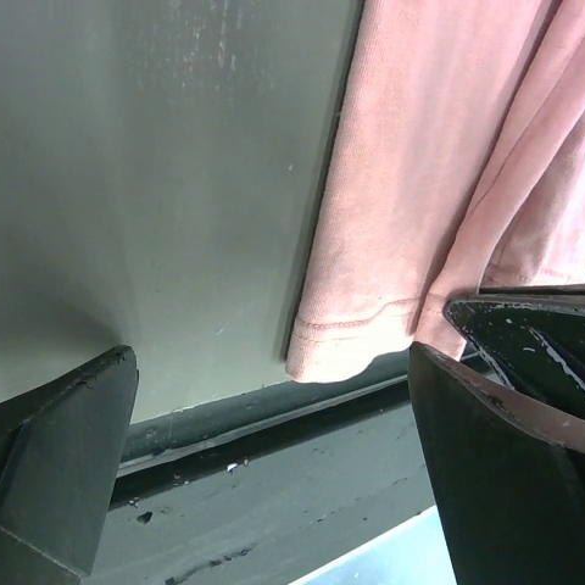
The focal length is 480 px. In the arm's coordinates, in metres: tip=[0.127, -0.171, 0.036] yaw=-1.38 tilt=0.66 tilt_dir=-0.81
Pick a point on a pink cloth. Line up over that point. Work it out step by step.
Pink cloth: pixel (492, 149)
Spot straight below the gripper: (231, 317)
Gap right in the image: about 0.118 m
Gap up in the image: about 0.043 m
Image right, in the arm's axes = (cos(yaw), sin(yaw)) = (cos(-1.38), sin(-1.38)) = (0.190, -0.982)
Image up, in the arm's axes = (-sin(yaw), cos(yaw)) = (0.982, 0.190)
Move = gap right * image right + gap up * image up = 0.118 * (0.190, -0.982) + 0.043 * (0.982, 0.190) = (0.065, -0.108) m
Goal = tip + move = (0.127, -0.171) + (0.065, -0.108) = (0.192, -0.279) m
Length of the move = sqrt(0.065^2 + (-0.108)^2) = 0.126 m
Lined up to begin with (within 0.02 m)? 0.126 >= 0.02, so no
